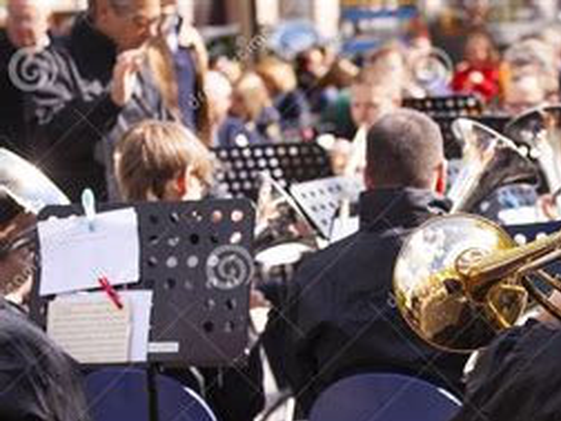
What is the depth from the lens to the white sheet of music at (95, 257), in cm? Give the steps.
Edge pixels: (38, 251), (140, 251)
Physical size across the line of sight ≈ 24.2 cm
Size in pixels = 140 - 38 = 102 px
Focal length ≈ 4150 px
Distance = focal length · physical size / size in pixels = 4150 · 24.2 / 102 = 984.6 cm
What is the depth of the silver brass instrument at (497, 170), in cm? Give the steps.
Edge pixels: (470, 119), (470, 213)
Physical size across the line of sight ≈ 30.3 cm
Size in pixels = 213 - 119 = 94 px
Distance = focal length · physical size / size in pixels = 4150 · 30.3 / 94 = 1337.7 cm
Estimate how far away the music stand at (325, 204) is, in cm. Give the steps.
Edge pixels: (287, 189), (363, 189)
Physical size across the line of sight ≈ 26.0 cm
Size in pixels = 363 - 287 = 76 px
Distance = focal length · physical size / size in pixels = 4150 · 26.0 / 76 = 1419.7 cm
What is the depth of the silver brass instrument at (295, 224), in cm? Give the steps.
Edge pixels: (267, 171), (267, 279)
Physical size across the line of sight ≈ 37.2 cm
Size in pixels = 279 - 171 = 108 px
Distance = focal length · physical size / size in pixels = 4150 · 37.2 / 108 = 1429.4 cm
